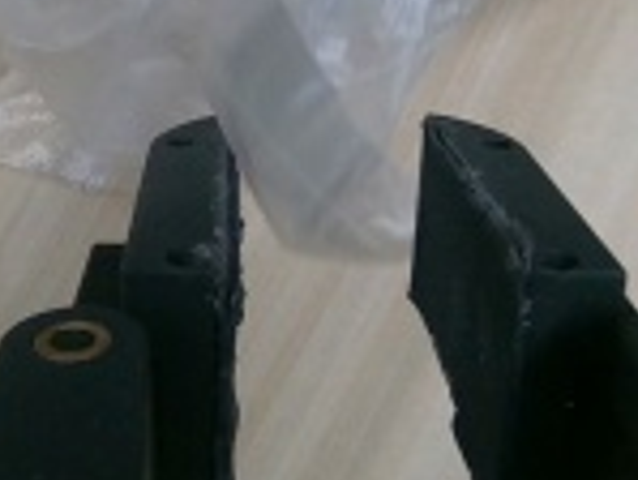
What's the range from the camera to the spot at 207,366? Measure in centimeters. about 8 centimeters
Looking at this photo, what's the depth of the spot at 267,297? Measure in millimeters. about 178 millimeters
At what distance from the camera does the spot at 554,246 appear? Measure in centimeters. about 8 centimeters
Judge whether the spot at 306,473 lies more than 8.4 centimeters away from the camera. yep
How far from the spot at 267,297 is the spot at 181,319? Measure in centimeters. about 10 centimeters
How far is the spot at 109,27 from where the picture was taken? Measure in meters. about 0.15 meters
